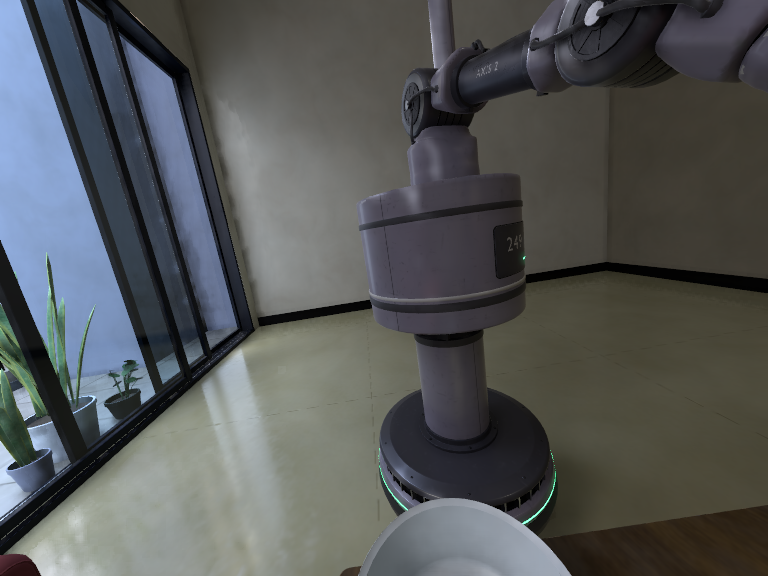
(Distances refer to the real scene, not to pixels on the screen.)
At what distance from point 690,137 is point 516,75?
119.70 inches

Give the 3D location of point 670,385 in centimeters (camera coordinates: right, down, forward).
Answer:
(117.6, 40.0, 111.8)

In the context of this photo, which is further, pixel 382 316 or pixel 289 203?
pixel 289 203

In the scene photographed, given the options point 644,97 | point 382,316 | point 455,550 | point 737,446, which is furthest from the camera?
point 644,97

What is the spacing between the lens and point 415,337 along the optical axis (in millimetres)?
639

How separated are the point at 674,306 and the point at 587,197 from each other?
153.1cm

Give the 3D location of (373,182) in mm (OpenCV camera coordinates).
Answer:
(-105, -1052, 2718)

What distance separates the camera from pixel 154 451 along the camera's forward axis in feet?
3.866

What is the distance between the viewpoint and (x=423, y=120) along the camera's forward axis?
501 millimetres

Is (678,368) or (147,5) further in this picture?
(147,5)

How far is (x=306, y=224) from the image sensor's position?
274.0cm

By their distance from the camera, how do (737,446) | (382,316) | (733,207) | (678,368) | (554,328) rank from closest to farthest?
(382,316)
(737,446)
(678,368)
(554,328)
(733,207)

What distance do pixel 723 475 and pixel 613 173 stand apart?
10.052 ft

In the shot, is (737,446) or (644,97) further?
(644,97)

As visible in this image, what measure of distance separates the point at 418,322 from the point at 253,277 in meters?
2.699

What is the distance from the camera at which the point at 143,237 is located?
154.7cm

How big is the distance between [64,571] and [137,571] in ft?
0.746

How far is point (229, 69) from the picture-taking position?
8.005 feet

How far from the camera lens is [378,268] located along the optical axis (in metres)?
0.527

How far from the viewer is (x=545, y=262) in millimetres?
3021

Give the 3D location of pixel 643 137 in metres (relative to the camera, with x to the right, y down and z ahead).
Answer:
(2.374, -1.377, 2.493)

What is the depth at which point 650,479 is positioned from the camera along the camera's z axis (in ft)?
2.500

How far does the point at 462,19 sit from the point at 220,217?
2883mm
